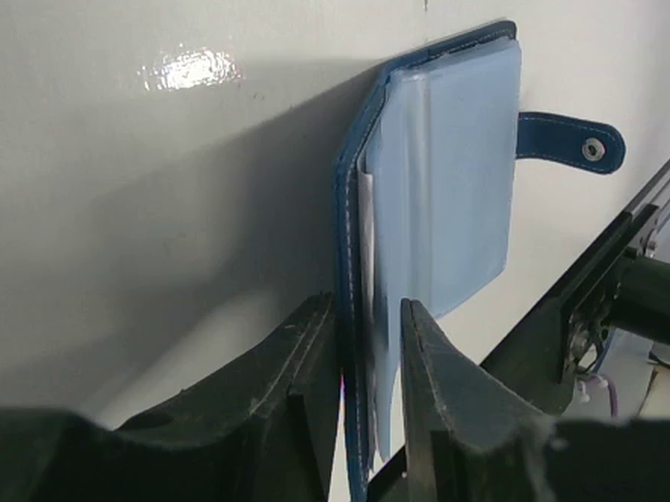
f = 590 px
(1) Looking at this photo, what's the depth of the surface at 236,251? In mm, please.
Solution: 159 mm.
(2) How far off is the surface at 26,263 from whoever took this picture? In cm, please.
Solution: 11.9 cm.
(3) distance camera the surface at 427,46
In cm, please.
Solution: 19.2 cm.
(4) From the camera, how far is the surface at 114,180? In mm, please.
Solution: 127 mm.
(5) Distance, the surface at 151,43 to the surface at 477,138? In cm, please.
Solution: 11.7 cm.
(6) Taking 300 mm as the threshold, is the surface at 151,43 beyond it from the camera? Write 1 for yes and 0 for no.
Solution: 0
